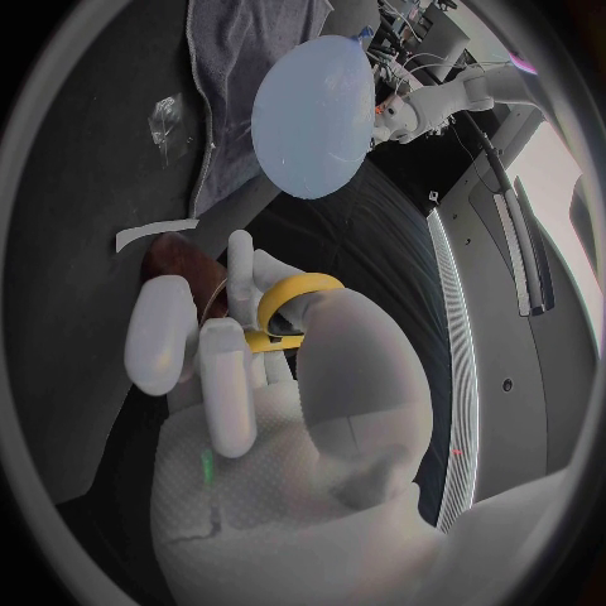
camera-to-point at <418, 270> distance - 56.2 inches
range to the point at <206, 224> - 10.0 inches
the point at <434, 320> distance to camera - 49.6 inches
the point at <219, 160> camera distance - 7.7 inches
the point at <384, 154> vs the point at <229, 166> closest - the point at <229, 166>
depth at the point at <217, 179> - 8.5 inches
